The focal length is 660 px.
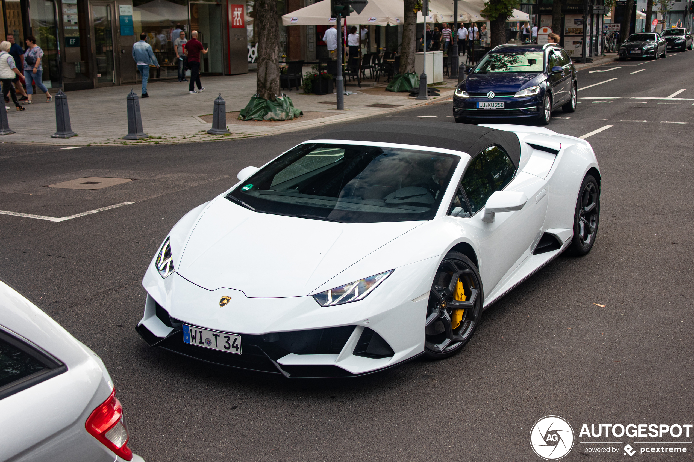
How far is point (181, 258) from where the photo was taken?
155 inches

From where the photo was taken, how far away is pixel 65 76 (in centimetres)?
2320

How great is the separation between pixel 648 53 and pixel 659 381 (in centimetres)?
4408

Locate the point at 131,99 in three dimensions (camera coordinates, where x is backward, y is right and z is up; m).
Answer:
(-13.78, -4.51, 2.76)

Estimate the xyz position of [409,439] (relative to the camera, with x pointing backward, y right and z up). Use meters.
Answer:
(-3.20, 0.31, -1.01)

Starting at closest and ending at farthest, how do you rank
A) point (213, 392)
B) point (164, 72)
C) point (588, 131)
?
point (213, 392) → point (588, 131) → point (164, 72)

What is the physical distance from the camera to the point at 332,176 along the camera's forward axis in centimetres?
461

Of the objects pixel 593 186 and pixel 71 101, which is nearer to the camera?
pixel 593 186

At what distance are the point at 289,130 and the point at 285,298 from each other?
491 inches

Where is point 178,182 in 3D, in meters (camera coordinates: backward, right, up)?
(-9.59, -2.45, 0.71)

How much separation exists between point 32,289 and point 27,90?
17250 millimetres

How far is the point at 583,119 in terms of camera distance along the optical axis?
600 inches

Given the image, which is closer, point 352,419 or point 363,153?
point 352,419

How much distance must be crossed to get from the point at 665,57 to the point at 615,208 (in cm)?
4320

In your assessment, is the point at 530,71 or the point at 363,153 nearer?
the point at 363,153

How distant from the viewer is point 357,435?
3.23m

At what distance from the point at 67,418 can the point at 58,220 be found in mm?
6111

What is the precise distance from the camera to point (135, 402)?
3.52m

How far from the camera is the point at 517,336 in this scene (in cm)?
436

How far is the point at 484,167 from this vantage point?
4.74m

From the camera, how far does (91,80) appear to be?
2417 cm

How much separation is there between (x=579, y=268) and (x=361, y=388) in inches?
113

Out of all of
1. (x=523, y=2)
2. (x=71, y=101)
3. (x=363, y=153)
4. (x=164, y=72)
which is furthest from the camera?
(x=523, y=2)
